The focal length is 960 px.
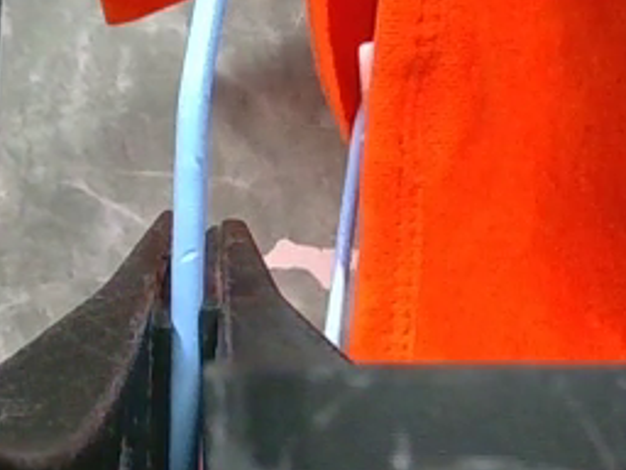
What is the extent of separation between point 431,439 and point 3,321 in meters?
0.34

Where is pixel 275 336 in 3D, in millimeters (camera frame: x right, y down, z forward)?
(-4, 10, 100)

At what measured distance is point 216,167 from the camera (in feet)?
1.21

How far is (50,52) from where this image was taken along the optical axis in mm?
389

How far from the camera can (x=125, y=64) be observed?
0.38m

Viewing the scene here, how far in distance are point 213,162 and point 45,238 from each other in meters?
0.07

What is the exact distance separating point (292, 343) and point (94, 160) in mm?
287

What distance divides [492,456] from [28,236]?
1.131 feet

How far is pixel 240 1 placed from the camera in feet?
1.28

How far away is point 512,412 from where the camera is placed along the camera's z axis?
39mm

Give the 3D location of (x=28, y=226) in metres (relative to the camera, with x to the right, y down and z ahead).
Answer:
(-0.109, -0.003, 0.364)

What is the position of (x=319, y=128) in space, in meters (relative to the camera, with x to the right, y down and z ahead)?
(0.002, -0.041, 0.370)

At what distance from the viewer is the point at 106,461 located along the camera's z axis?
6.5 cm

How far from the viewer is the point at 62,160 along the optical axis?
0.37 metres

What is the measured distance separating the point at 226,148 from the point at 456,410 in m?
0.34

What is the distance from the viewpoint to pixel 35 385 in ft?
0.27

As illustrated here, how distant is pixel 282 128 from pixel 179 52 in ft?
0.18

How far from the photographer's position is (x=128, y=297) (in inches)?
4.23
